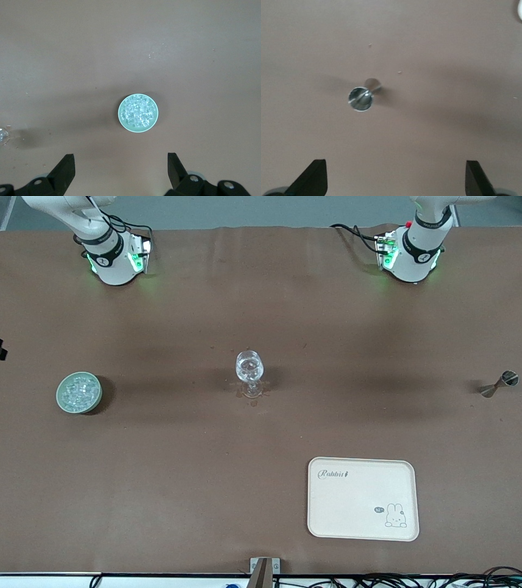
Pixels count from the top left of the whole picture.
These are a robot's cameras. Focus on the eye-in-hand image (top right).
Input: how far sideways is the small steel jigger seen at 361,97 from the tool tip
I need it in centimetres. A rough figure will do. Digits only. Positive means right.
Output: -9
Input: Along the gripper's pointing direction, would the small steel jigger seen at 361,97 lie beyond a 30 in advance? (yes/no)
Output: No
